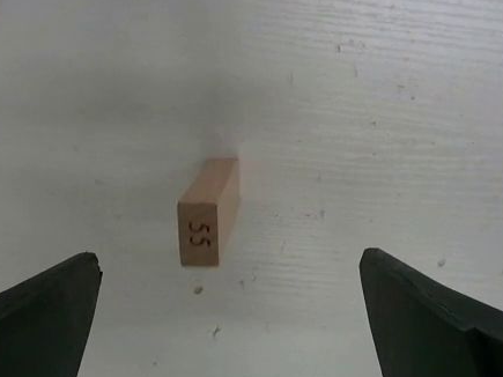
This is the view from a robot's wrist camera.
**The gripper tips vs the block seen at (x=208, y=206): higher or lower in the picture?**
The gripper tips are lower in the picture.

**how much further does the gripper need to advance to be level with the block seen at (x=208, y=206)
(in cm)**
Around 1.8 centimetres to go.

